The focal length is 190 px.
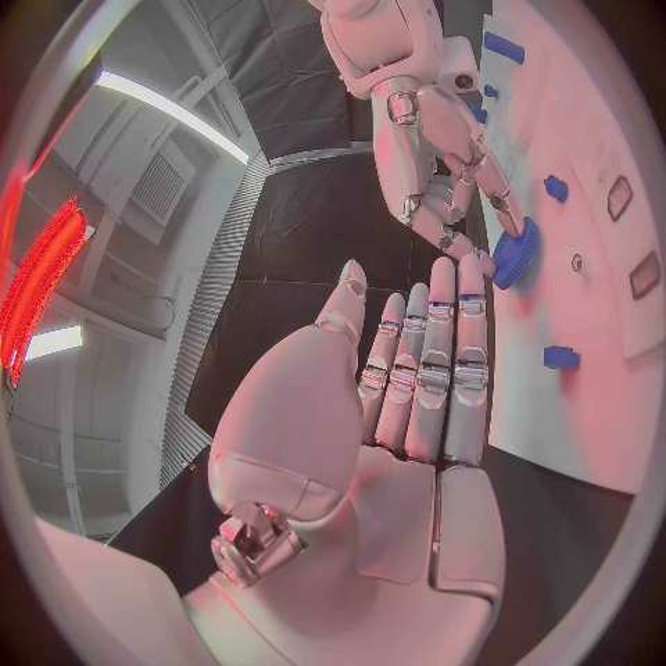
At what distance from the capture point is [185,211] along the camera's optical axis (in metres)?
1.369

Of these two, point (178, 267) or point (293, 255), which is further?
point (178, 267)

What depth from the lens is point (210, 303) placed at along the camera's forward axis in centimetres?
111.4

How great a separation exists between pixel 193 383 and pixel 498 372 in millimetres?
1339

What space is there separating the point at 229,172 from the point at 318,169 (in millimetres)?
1158

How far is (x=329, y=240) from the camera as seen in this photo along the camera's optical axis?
867 mm

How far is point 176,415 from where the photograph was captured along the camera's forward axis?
1000 millimetres

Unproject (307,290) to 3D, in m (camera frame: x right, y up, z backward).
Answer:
(-0.135, 0.167, -0.851)

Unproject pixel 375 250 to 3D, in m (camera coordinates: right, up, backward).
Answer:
(0.171, 0.298, -0.776)

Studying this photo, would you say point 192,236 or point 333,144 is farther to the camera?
point 192,236

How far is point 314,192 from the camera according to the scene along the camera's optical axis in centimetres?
97.8

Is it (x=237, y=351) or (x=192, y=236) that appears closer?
(x=237, y=351)

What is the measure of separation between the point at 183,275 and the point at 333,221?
1424 millimetres

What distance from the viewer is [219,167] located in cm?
147.7

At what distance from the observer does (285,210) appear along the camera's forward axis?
1.031 m

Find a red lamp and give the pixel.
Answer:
(33, 285)

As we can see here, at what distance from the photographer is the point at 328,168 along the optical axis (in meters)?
0.992

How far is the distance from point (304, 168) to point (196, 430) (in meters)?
1.527
